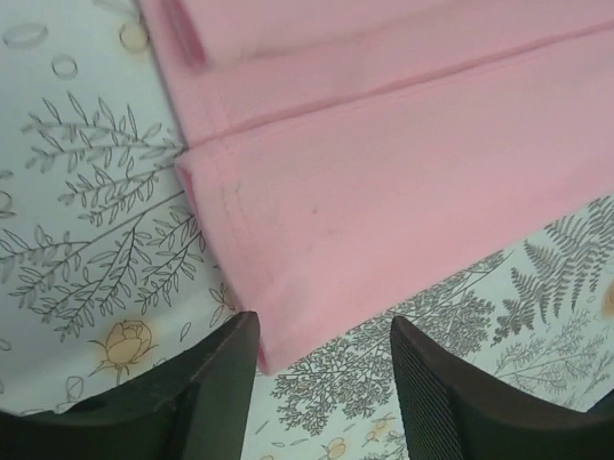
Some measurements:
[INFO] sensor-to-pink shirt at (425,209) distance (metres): 0.214
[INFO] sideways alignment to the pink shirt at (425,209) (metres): right 0.049
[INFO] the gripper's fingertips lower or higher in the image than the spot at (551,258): lower
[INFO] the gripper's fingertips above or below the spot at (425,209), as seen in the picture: below
